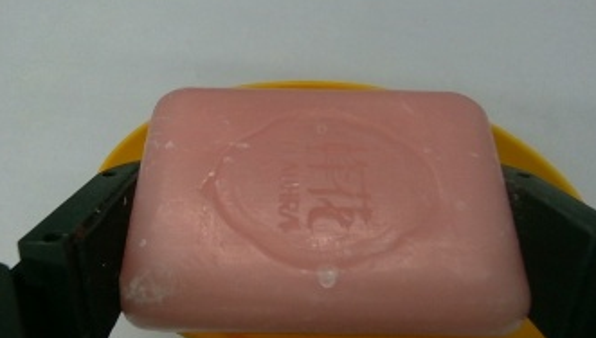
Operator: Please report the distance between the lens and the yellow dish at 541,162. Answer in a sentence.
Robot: I'd estimate 8.9 cm.
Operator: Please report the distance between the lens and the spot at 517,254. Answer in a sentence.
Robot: I'd estimate 7.5 cm.
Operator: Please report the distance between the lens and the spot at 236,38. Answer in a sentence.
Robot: I'd estimate 18.9 cm.
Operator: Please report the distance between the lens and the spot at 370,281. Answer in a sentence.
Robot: I'd estimate 6.8 cm.
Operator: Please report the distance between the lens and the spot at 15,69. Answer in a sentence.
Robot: I'd estimate 19.4 cm.
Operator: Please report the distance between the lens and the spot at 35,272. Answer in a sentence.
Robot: I'd estimate 6.2 cm.
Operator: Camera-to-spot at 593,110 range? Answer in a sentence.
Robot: I'd say 16.4 cm.
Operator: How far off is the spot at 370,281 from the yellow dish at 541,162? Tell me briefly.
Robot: roughly 5.0 cm
